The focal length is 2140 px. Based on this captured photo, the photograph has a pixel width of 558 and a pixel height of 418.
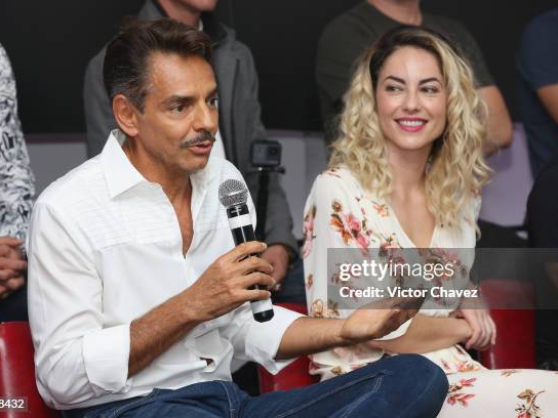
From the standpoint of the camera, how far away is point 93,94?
6.24m

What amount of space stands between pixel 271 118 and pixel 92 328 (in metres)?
3.57

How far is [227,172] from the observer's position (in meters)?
5.03

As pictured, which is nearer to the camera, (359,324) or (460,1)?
(359,324)

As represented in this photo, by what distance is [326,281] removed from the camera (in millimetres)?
5239

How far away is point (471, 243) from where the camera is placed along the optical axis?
5.82m

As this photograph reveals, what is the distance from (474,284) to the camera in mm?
5824

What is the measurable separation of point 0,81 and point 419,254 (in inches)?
52.7

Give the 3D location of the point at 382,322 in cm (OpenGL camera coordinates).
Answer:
(21, -24, -446)

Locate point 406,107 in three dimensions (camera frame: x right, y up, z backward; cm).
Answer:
(35, 28, -580)

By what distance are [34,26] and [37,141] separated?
0.46 meters

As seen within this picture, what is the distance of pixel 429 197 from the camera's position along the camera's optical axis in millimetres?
5846

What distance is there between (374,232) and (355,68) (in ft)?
4.84

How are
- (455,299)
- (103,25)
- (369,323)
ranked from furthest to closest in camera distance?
(103,25), (455,299), (369,323)

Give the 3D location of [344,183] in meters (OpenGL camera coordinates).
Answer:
(0.17, 0.06, -5.53)

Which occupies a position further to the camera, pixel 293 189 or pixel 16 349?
pixel 293 189

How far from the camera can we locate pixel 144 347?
14.1ft

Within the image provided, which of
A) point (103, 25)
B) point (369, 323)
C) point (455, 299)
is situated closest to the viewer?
point (369, 323)

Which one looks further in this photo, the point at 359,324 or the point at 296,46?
the point at 296,46

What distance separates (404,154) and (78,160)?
6.44ft

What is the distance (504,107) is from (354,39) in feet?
2.31

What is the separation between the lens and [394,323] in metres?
4.47

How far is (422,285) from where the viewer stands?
18.1 ft
